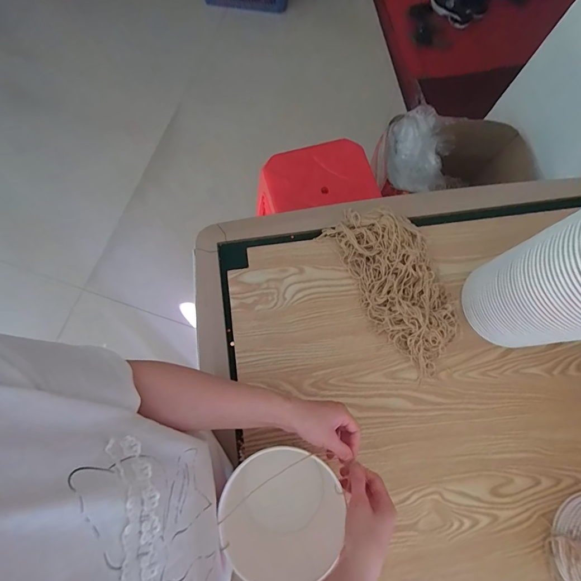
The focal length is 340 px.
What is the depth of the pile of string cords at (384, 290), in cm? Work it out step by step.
Edge pixels: (345, 215), (435, 367)
Real size ≈ 32.1 cm
Size in pixels = √((435 − 345)² + (367 − 215)²) = 177 px
Distance from the camera = focal length × real size ÷ size in pixels = 340 × 32.1 ÷ 177 = 61.7 cm
